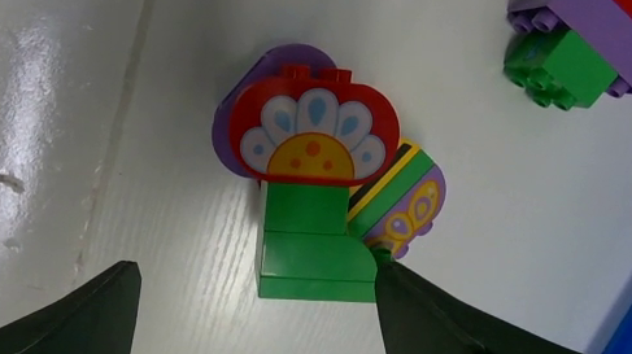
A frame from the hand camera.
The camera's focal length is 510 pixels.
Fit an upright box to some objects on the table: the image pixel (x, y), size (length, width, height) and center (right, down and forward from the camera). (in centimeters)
1. green toy block: [561, 69]; [3.5, 2.7, 3.0]; [10.7, -4.8, 24.7] cm

